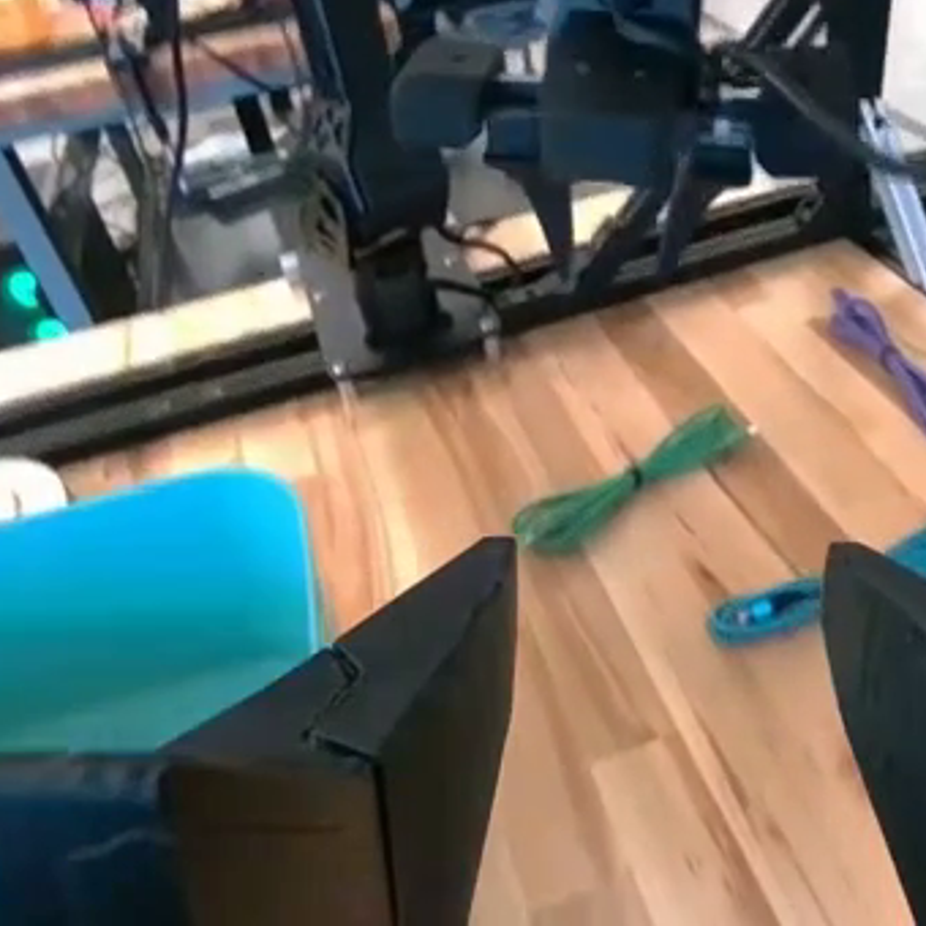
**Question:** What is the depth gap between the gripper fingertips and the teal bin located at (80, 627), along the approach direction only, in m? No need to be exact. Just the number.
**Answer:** 0.25

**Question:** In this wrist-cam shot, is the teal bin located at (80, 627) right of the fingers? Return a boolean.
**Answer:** False

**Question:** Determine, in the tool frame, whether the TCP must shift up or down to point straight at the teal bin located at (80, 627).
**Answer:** down

